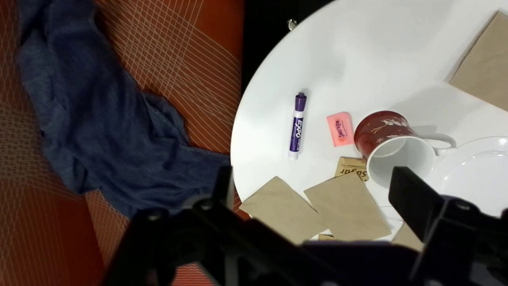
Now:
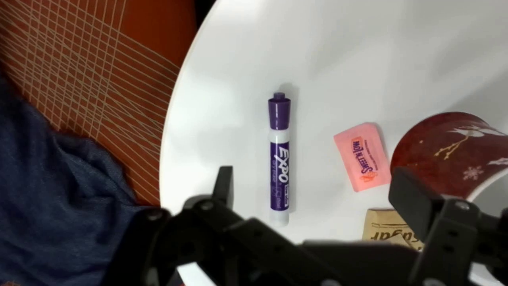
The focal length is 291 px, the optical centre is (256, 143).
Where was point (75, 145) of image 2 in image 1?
[154, 101]
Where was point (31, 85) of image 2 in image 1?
[128, 57]
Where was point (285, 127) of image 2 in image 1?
[302, 110]
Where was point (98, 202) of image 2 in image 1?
[166, 141]
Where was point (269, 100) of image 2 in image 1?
[296, 95]
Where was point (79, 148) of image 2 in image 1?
[157, 103]
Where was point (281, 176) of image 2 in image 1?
[297, 134]
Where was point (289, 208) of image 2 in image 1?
[299, 151]
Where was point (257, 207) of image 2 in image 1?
[282, 148]
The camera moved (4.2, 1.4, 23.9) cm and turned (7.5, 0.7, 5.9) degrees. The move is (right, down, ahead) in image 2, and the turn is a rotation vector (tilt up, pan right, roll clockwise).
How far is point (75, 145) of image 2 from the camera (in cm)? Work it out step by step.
In image 1: (154, 101)
Lens distortion: small
With the camera's turn undone = (154, 101) rotated by (-7.5, -0.7, -5.9) degrees = (149, 150)
Disparity in x = 149 - 75 = 74 px
Pixels from centre = 149 - 256 = -107 px
Depth = (focal length · move right - pixels from centre · move ahead) / disparity = (291 · 4.2 - (-107) · 23.9) / 74 = (1222.2 - (-2557.3)) / 74 = 3779.5 / 74 = 51.1 cm
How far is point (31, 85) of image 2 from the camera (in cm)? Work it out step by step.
In image 1: (128, 57)
Lens distortion: small
With the camera's turn undone = (128, 57) rotated by (-7.5, -0.7, -5.9) degrees = (121, 110)
Disparity in x = 121 - 31 = 90 px
Pixels from centre = 121 - 256 = -135 px
Depth = (focal length · move right - pixels from centre · move ahead) / disparity = (291 · 4.2 - (-135) · 23.9) / 90 = (1222.2 - (-3226.5)) / 90 = 4448.7 / 90 = 49.4 cm
